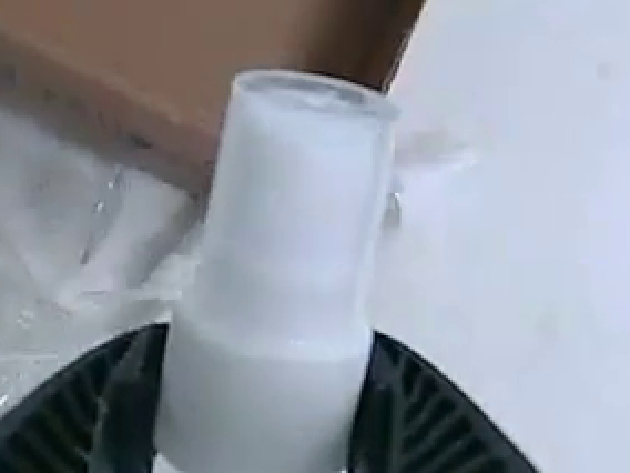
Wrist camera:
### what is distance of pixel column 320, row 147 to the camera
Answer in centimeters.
11.8 cm or so.

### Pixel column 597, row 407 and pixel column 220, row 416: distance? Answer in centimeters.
Roughly 27.5 cm.

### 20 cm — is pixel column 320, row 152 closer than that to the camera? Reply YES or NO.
YES

